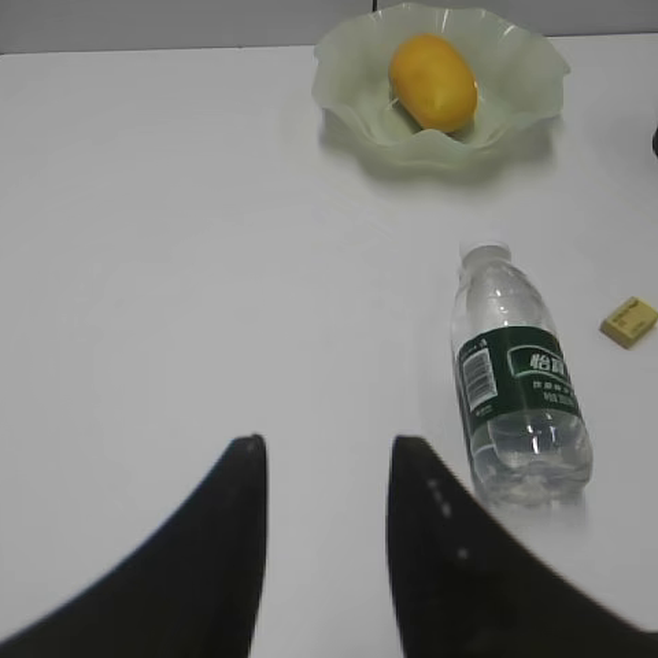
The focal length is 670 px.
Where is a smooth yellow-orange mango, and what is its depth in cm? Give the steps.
Position in the image: (431, 78)
Endpoints: (403, 106), (464, 62)
Size in pixels = sqrt((464 - 403)**2 + (106 - 62)**2) = 75 px
Actual size ~ 6.0 cm
Distance from the camera = focal length * actual size / size in pixels = 670 * 6.0 / 75 = 53.6 cm
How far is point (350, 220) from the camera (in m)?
0.52
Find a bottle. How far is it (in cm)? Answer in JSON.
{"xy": [528, 444], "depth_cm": 34.2}
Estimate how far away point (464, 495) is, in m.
0.10
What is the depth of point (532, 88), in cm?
58.2
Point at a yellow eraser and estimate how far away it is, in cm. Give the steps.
Position in the image: (629, 322)
Endpoints: (613, 339), (648, 304)
Size in pixels = sqrt((648 - 613)**2 + (339 - 304)**2) = 49 px
Actual size ~ 3.4 cm
Distance from the camera = focal length * actual size / size in pixels = 670 * 3.4 / 49 = 46.5 cm
